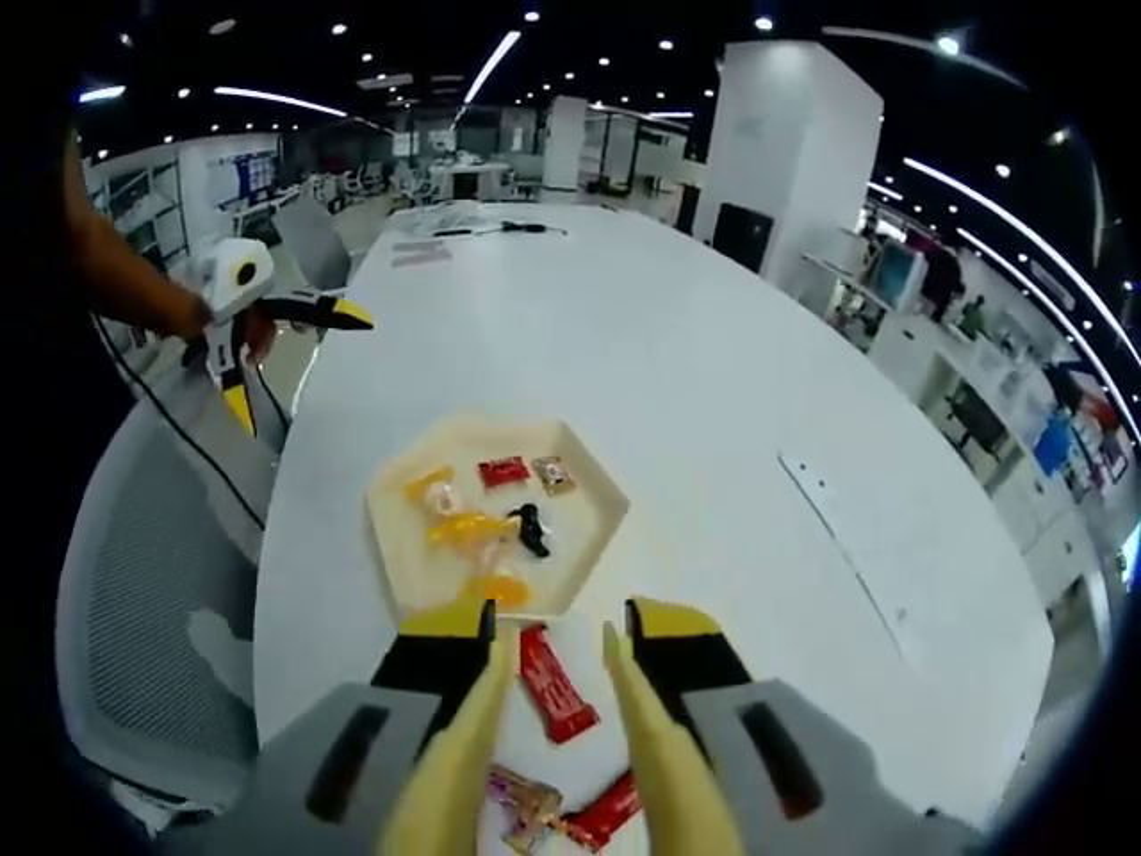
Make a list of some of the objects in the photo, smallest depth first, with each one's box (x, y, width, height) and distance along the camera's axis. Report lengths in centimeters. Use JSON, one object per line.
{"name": "red candy bar", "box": [521, 624, 78, 120], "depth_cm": 19.5}
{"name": "black wrapped candy", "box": [508, 503, 43, 55], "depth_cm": 29.4}
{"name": "hexagonal beige tray", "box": [365, 416, 264, 201], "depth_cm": 31.6}
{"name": "red candy bar", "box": [478, 457, 51, 33], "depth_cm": 33.3}
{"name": "brown wrapped candy", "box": [531, 457, 45, 39], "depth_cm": 34.4}
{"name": "gray mesh chair", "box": [273, 196, 78, 96], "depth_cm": 106.7}
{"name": "gray mesh chair", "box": [341, 164, 26, 39], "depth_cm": 471.4}
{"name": "gray mesh chair", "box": [362, 160, 23, 36], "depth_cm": 485.3}

